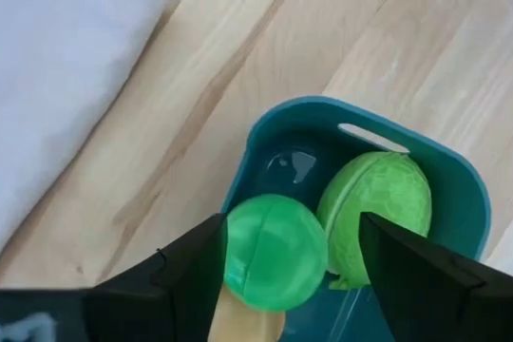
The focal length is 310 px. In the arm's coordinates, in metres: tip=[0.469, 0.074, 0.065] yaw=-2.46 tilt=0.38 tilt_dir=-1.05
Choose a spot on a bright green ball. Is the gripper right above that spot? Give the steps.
Bright green ball: at (273, 252)
Going straight down, the gripper lands at: (289, 221)
Error right in the image ≈ -0.007 m
Error up in the image ≈ -0.011 m
Image right, in the arm's axes = (cos(yaw), sin(yaw)) = (cos(-2.46), sin(-2.46)) = (-0.777, -0.630)
Image up, in the arm's axes = (-sin(yaw), cos(yaw)) = (0.630, -0.777)
Move = error right * image right + error up * image up = -0.007 * (-0.777, -0.630) + (-0.011) * (0.630, -0.777) = (-0.001, 0.013) m
Goal = tip + move = (0.469, 0.074) + (-0.001, 0.013) = (0.468, 0.087) m
Length of the move = sqrt((-0.001)^2 + 0.013^2) = 0.013 m
Lined up (within 0.02 m)? 0.013 < 0.02, so yes
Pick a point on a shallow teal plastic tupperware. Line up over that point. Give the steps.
Shallow teal plastic tupperware: at (451, 180)
Going straight down, the gripper lands at: (289, 221)
Error right in the image ≈ 0.069 m
Error up in the image ≈ 0.015 m
Image right, in the arm's axes = (cos(yaw), sin(yaw)) = (cos(-2.46), sin(-2.46)) = (-0.777, -0.630)
Image up, in the arm's axes = (-sin(yaw), cos(yaw)) = (0.630, -0.777)
Move = error right * image right + error up * image up = 0.069 * (-0.777, -0.630) + 0.015 * (0.630, -0.777) = (-0.044, -0.055) m
Goal = tip + move = (0.469, 0.074) + (-0.044, -0.055) = (0.425, 0.019) m
Length of the move = sqrt((-0.044)^2 + (-0.055)^2) = 0.070 m
Lined up to begin with (within 0.02 m)? 0.070 >= 0.02, so no
